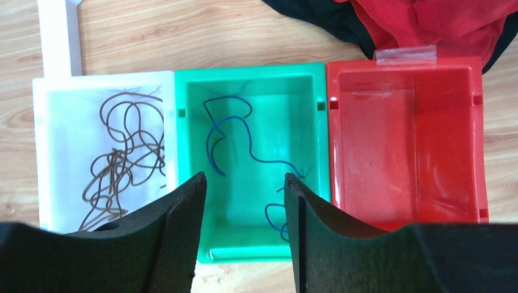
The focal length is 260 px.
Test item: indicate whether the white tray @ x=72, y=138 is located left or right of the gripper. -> Left
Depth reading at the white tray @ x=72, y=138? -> About 24.2 centimeters
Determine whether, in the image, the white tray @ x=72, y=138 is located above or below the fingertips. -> Above
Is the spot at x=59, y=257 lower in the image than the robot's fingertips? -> Yes
